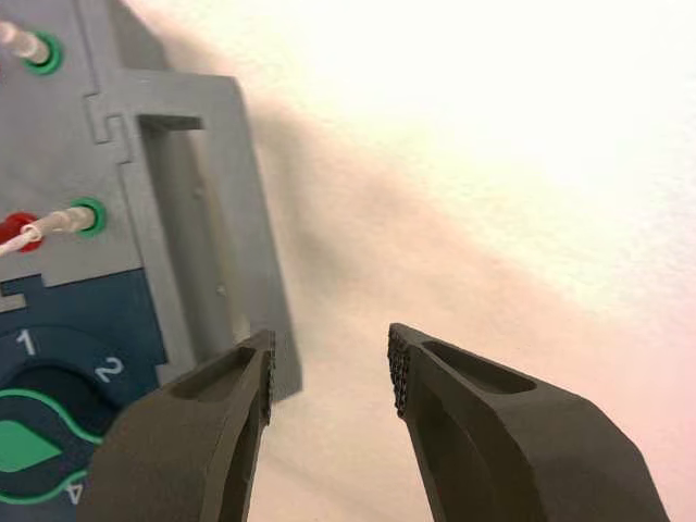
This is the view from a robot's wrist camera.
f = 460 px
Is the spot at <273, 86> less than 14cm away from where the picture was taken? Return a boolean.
False
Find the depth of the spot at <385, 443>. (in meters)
Around 0.276m
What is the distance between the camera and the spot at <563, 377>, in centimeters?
Around 28.1cm
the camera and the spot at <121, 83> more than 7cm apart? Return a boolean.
True
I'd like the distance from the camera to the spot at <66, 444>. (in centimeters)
Around 15.0cm
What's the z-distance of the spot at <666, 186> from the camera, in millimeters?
Around 270mm
